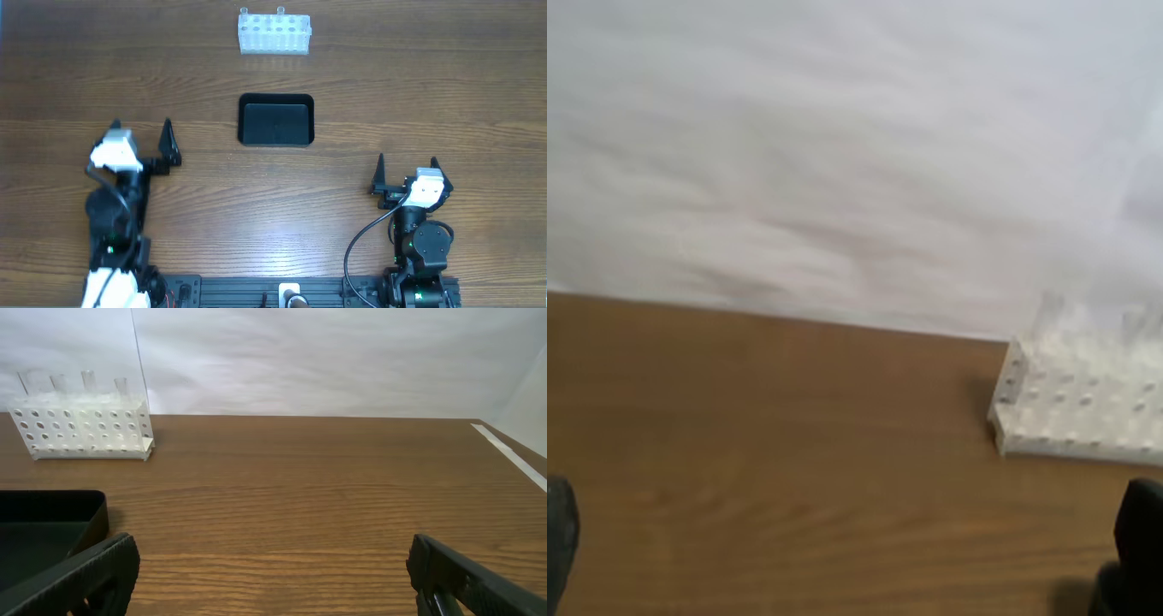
1. So is the black tray at 43,532 left of the fingers, or right of them?
left
2. With respect to the gripper, is the rack at 83,430 located on the left or on the right?
left
3. How much more forward travel do the fingers need to be level with the rack at 83,430? In inches, please.
~11.6 in
4. Along the line the hand is pointing, how far ahead of the fingertips does the black tray at 43,532 lie? In inches, please.
~5.2 in
